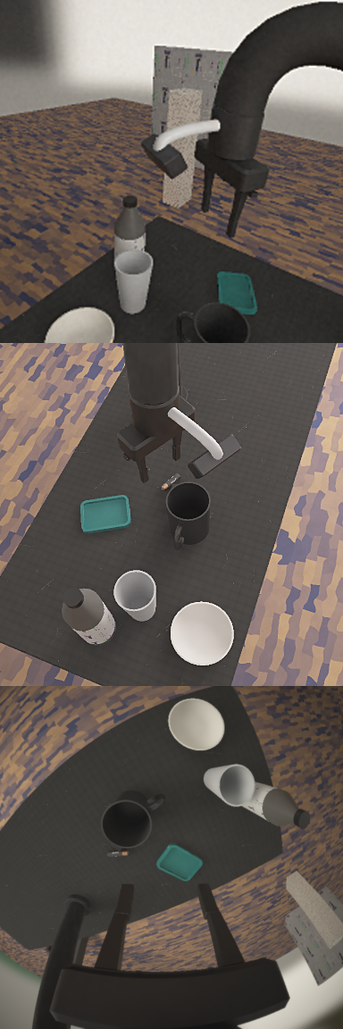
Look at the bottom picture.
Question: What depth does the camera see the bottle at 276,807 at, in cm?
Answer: Roughly 24.8 cm.

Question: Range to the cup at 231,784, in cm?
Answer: 33.3 cm from the camera.

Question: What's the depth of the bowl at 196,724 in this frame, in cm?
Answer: About 28.6 cm from the camera.

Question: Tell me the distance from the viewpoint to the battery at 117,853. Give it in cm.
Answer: I'd say 40.5 cm.

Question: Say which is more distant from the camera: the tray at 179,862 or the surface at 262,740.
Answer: The surface at 262,740 lies farther out.

